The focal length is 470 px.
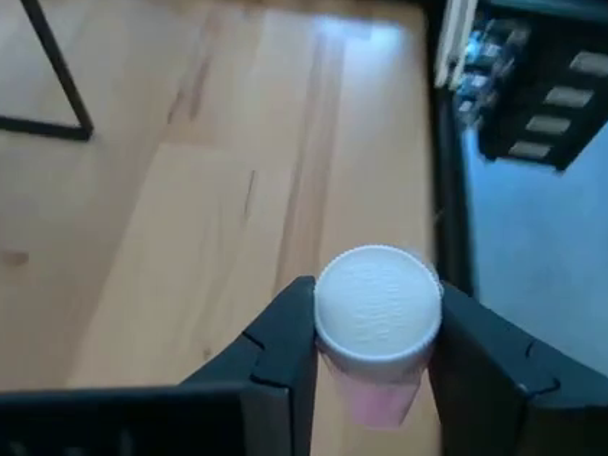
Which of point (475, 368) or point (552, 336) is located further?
point (552, 336)

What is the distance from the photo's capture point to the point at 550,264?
1.25 metres

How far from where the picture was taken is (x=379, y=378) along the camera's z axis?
92 mm

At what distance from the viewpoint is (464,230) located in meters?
0.30

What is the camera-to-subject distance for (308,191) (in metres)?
0.31

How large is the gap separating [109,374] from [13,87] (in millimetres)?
227

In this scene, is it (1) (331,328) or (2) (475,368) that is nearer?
(2) (475,368)

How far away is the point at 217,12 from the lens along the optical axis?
1.336 feet

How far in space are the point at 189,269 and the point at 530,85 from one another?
15.90 inches

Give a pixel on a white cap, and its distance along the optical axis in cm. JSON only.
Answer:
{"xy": [376, 305], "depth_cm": 9.3}

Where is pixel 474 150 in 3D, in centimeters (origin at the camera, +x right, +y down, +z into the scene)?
(21.7, -9.8, 58.0)

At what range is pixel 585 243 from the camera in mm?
1292

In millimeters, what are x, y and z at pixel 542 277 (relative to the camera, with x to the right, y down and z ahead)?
(646, 135, 1224)

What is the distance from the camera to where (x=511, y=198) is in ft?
4.46

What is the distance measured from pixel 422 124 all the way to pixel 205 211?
0.584 ft

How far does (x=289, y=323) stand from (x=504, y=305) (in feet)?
4.02

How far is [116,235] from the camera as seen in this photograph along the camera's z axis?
0.932 ft

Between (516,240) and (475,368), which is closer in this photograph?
(475,368)
